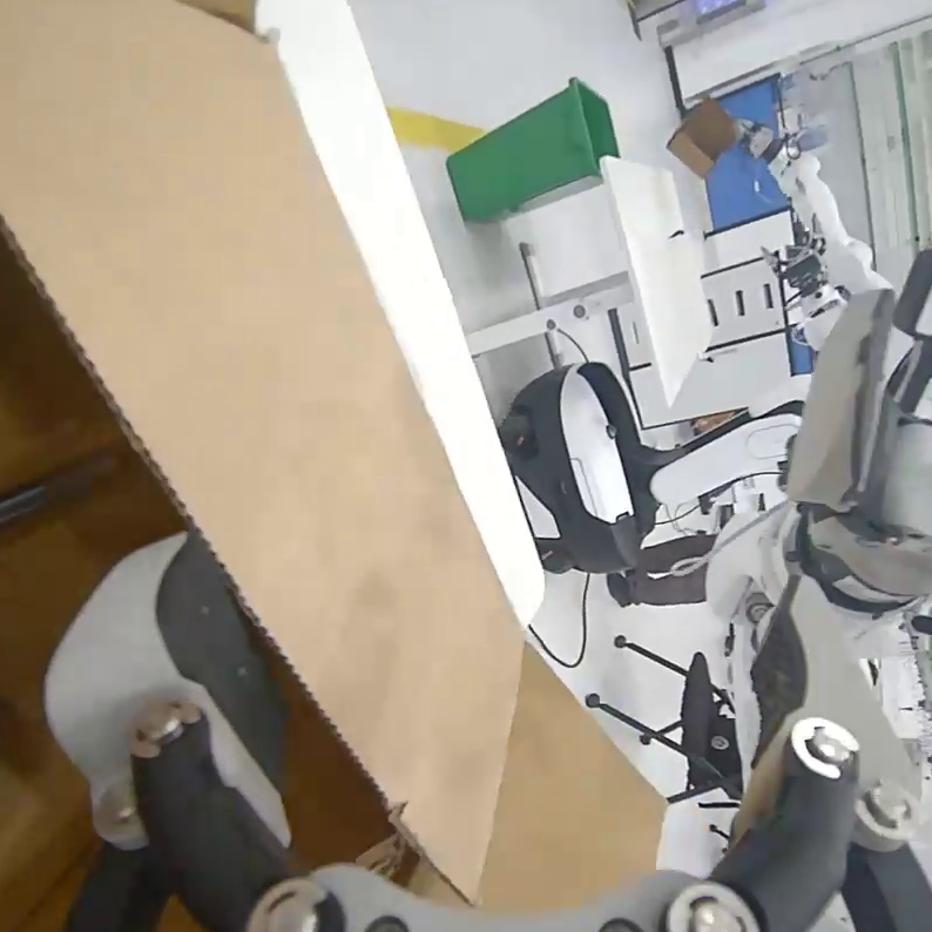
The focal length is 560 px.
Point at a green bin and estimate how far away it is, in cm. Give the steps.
Position in the image: (558, 143)
Endpoints: (459, 206), (608, 112)
Span in the image = sqrt((608 - 459)^2 + (206 - 112)^2) = 176 px
True span ≈ 51.5 cm
Distance = focal length * true span / span in the image = 560 * 51.5 / 176 = 163.9 cm
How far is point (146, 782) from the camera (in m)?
0.068
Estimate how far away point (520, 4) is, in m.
2.471
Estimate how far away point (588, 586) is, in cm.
238.3
